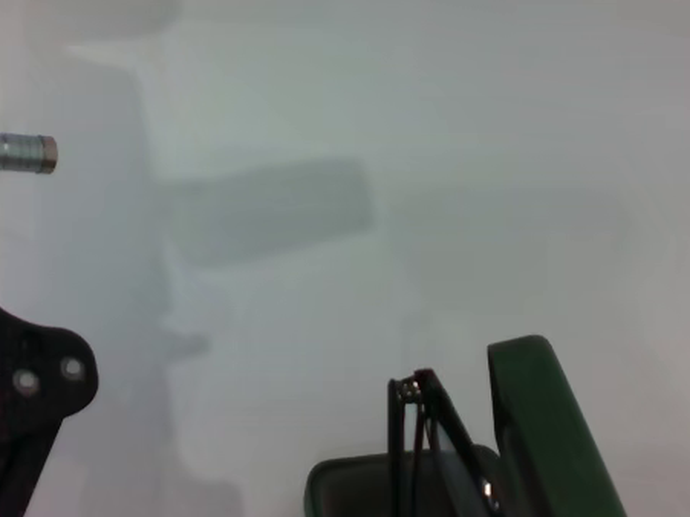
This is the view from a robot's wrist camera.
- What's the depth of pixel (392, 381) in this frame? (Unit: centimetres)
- 34.7 centimetres
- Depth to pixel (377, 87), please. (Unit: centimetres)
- 47.8 centimetres
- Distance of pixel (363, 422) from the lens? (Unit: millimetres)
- 349 millimetres
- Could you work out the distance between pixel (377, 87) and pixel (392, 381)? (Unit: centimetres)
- 18.7 centimetres
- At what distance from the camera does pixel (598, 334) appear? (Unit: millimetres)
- 392 millimetres
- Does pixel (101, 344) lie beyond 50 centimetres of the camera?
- nope
